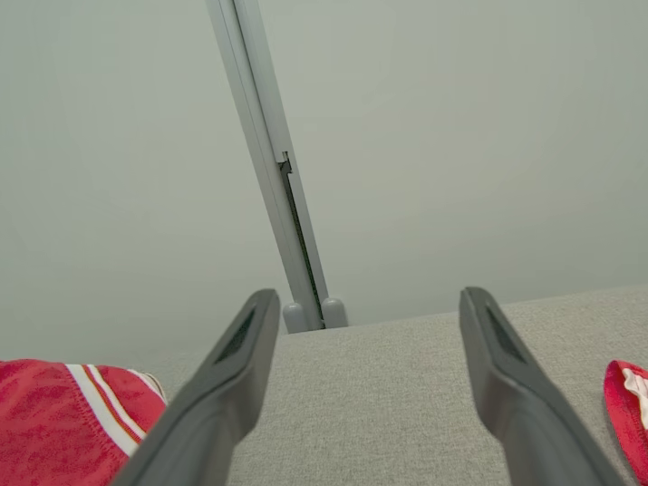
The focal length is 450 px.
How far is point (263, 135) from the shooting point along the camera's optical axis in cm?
69.9

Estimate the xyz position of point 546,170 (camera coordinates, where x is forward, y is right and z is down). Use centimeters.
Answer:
(65.5, 33.9, -11.1)

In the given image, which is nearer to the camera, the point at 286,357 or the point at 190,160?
the point at 286,357

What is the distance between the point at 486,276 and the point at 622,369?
1.577ft

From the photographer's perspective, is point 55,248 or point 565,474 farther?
point 55,248

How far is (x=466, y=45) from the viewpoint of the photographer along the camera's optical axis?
2.015 feet

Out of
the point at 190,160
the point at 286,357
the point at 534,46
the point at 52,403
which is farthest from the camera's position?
the point at 190,160

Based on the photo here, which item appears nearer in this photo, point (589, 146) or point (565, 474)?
point (565, 474)

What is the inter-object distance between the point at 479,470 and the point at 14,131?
0.816 metres

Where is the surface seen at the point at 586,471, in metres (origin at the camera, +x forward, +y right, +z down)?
(0.060, 0.038, 0.033)

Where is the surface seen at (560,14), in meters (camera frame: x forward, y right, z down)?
(0.584, 0.319, -0.310)

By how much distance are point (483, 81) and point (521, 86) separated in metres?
0.055

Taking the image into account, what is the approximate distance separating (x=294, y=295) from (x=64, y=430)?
0.570m

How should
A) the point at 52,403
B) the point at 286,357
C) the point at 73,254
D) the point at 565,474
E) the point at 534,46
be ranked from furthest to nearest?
the point at 73,254, the point at 534,46, the point at 286,357, the point at 52,403, the point at 565,474

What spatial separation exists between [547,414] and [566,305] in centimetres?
37.9

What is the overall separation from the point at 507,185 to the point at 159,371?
541 millimetres

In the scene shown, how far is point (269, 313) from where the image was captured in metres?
0.099

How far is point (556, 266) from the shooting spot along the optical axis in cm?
70.4

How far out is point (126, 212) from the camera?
765mm

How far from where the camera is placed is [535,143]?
645mm

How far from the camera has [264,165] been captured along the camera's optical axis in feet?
2.340

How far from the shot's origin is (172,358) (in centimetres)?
47.4

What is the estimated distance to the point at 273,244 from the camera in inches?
29.75
